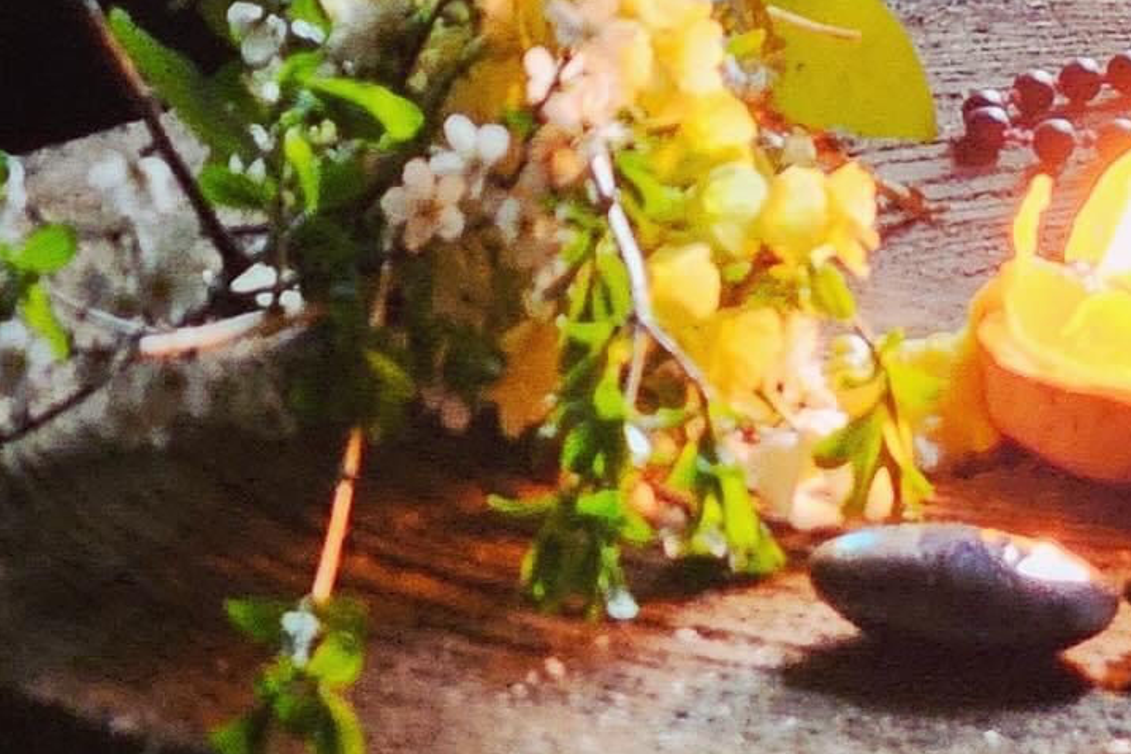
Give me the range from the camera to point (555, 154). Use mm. ~921 millimeters.
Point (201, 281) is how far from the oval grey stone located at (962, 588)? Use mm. ~186 millimeters.
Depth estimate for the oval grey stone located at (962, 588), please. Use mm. ~908 millimeters.
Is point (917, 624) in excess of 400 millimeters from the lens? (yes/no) Yes.
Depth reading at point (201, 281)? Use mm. ~985 millimeters.
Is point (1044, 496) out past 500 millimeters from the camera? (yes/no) Yes.
